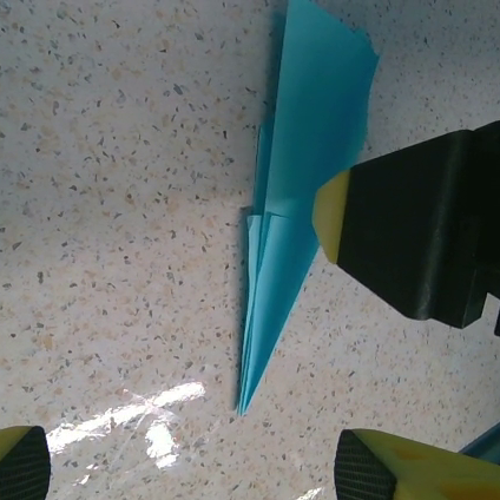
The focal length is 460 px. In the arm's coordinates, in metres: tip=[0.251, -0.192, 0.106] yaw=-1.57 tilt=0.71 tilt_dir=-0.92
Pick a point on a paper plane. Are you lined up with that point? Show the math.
Paper plane: at (294, 190)
Going straight down, the gripper lands at: (50, 359)
Offset right in the image ≈ 0.122 m
Offset up in the image ≈ 0.071 m
Image right, in the arm's axes = (cos(yaw), sin(yaw)) = (cos(-1.57), sin(-1.57)) = (0.001, -1.000)
Image up, in the arm's axes = (-sin(yaw), cos(yaw)) = (1.000, 0.001)
Move = offset right · image right + offset up · image up = 0.122 · (0.001, -1.000) + 0.071 · (1.000, 0.001) = (0.071, -0.122) m
New position = tip + move = (0.251, -0.192) + (0.071, -0.122) = (0.322, -0.314) m
Distance to move = √(0.071² + (-0.122)²) = 0.141 m
Lined up (within 0.02 m)? 0.141 ≥ 0.02, so no
